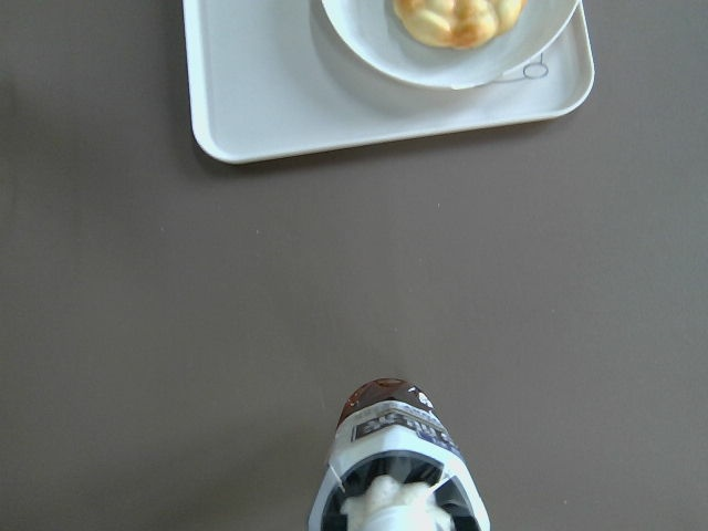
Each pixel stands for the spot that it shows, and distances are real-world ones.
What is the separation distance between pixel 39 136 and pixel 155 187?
11.2cm

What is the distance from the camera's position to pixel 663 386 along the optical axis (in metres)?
0.354

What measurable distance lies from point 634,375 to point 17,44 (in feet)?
1.822

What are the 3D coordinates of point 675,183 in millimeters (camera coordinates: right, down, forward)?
(232, -59, 371)

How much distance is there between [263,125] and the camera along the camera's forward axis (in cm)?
40.1

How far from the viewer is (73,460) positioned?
1.262 feet

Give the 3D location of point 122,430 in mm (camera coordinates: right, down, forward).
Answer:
(-175, 126, 384)

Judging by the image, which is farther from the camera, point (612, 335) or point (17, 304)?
point (17, 304)

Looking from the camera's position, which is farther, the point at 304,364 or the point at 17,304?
the point at 17,304

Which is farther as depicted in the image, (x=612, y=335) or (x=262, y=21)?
(x=262, y=21)

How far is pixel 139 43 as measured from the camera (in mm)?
422

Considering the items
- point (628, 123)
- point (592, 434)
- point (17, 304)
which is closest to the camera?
point (592, 434)

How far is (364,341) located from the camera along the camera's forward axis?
0.376 meters

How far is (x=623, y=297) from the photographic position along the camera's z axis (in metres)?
0.364

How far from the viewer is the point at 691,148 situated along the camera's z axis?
1.222ft

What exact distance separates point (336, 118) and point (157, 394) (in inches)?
9.85

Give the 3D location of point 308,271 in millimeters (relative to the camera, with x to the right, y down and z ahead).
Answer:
(-36, 6, 386)

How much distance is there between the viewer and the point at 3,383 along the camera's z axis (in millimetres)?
397

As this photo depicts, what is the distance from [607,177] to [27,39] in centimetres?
48.5

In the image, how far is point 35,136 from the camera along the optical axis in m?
0.420

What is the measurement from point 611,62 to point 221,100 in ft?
0.987

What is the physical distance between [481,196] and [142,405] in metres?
0.299

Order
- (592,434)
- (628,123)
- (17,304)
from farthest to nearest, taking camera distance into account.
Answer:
1. (17,304)
2. (628,123)
3. (592,434)
